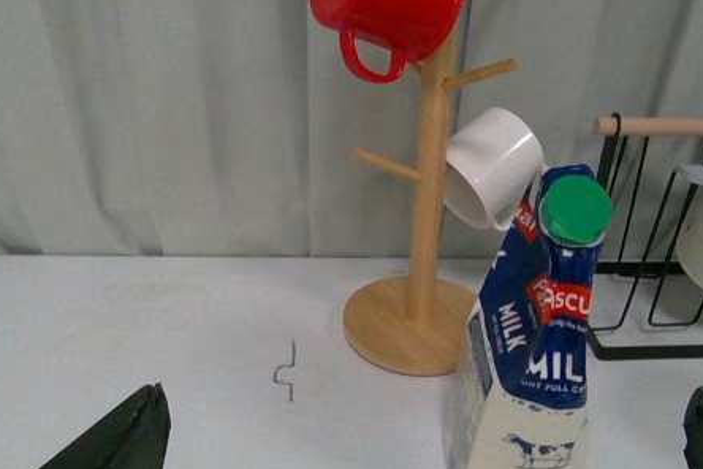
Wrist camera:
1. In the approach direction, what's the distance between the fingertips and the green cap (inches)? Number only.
7.1
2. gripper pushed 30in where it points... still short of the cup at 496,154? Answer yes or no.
no
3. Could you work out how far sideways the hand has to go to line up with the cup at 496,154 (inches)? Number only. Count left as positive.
-3.6
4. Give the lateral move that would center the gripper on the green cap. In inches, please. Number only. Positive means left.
-3.5
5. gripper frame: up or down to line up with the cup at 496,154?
down
